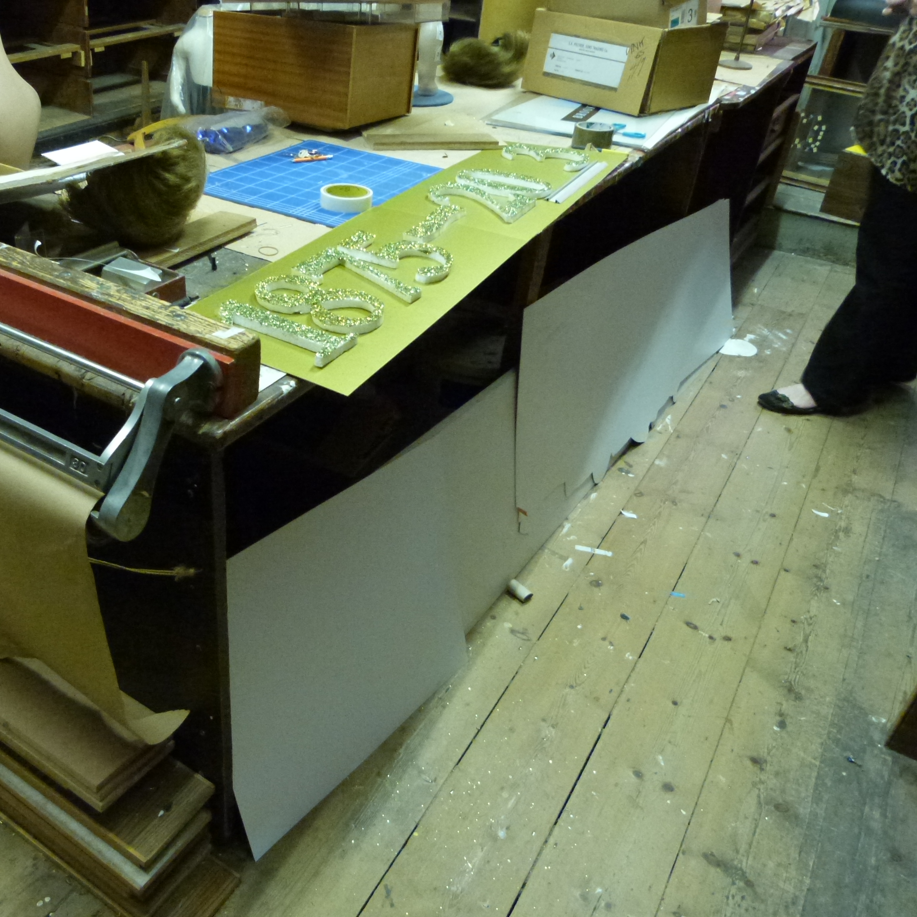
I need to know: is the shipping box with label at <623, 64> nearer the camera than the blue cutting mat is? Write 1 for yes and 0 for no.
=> 0
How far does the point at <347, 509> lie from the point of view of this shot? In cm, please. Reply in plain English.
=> The distance between the lens and the point at <347, 509> is 229 centimetres.
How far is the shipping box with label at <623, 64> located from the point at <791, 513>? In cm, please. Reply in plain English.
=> The shipping box with label at <623, 64> and the point at <791, 513> are 147 centimetres apart.
